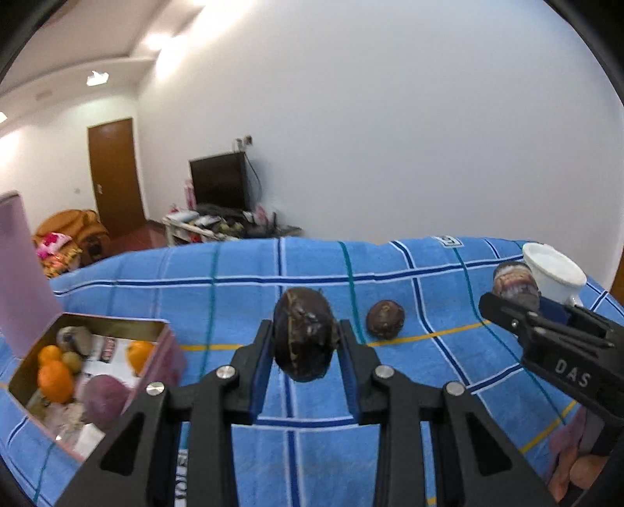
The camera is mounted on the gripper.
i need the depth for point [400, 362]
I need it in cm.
19.4 centimeters
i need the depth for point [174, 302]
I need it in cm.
24.9 centimeters
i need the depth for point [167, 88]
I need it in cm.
195.9 centimeters
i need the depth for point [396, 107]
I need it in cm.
91.4 centimeters
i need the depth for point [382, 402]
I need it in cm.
6.7 centimeters
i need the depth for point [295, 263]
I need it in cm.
27.1 centimeters
